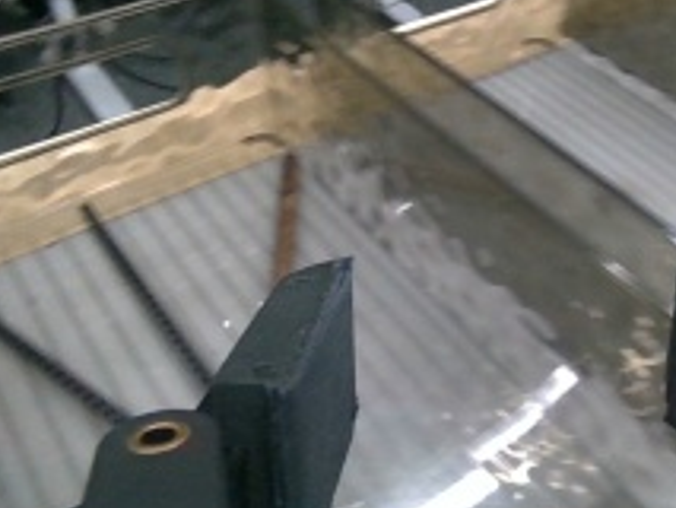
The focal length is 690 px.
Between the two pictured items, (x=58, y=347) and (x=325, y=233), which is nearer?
(x=58, y=347)

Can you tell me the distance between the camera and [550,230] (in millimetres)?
184

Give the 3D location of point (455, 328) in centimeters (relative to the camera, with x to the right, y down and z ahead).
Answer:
(4.3, 2.7, 25.0)

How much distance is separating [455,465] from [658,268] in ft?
0.29

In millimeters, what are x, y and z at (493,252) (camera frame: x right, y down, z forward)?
(49, 0, 213)

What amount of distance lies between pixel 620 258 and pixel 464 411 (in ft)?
0.24

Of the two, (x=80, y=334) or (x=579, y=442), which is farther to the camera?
(x=80, y=334)

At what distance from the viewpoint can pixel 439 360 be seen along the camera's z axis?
241 mm

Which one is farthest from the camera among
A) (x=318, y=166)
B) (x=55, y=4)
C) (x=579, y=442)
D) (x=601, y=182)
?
(x=55, y=4)

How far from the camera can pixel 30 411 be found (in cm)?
23.9

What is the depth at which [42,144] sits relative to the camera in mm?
285

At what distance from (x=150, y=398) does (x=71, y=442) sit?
2.6 cm

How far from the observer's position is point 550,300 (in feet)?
0.65

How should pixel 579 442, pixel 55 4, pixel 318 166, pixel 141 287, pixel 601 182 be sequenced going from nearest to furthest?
pixel 601 182 < pixel 579 442 < pixel 141 287 < pixel 318 166 < pixel 55 4

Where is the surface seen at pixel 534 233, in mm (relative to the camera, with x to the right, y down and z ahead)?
(56, -6, 190)

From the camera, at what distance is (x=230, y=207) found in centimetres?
30.1

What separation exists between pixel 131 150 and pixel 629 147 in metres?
0.23

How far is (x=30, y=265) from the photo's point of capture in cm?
28.6

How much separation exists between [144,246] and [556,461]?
0.18 m

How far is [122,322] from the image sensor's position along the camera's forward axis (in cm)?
26.3

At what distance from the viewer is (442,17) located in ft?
1.14

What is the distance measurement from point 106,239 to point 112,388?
0.231 ft

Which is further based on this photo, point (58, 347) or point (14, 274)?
point (14, 274)
